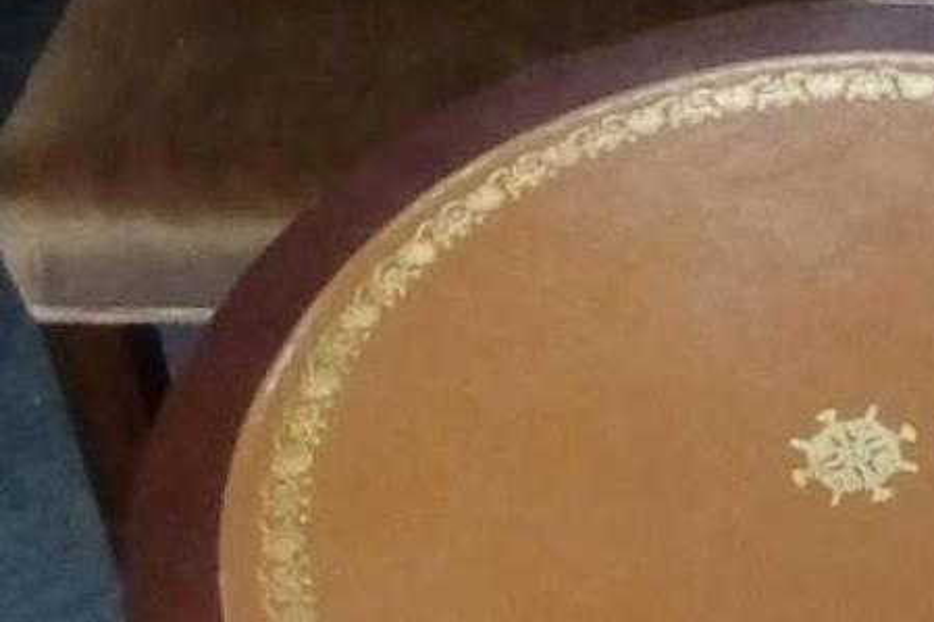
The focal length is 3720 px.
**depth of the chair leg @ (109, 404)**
6.0 ft

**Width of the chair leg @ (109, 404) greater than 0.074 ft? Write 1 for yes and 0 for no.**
1

